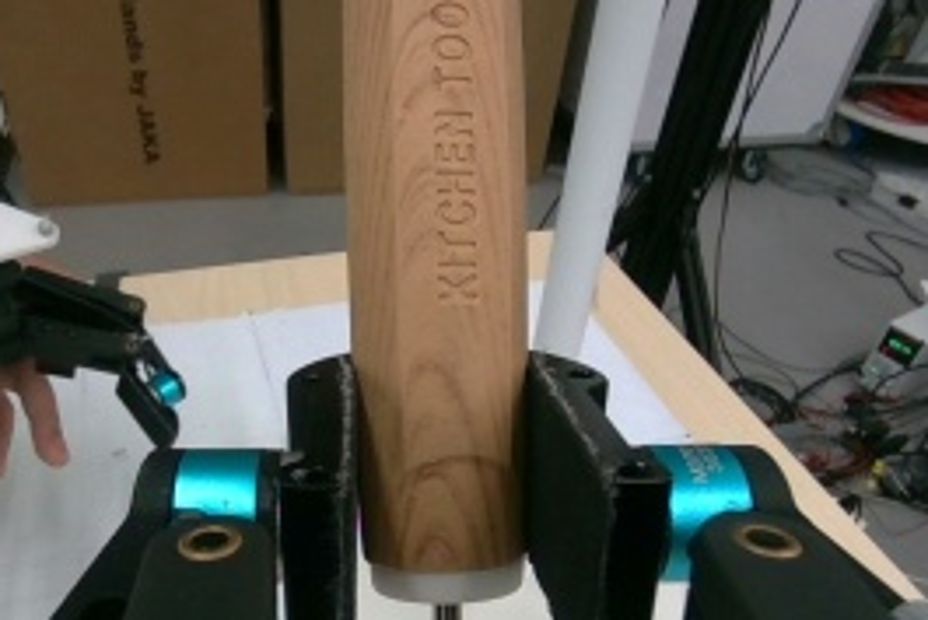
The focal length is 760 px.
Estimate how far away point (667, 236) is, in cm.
143.4
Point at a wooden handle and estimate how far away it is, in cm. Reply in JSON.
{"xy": [435, 106], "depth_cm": 9.7}
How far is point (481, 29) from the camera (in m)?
0.098
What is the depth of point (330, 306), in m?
0.596
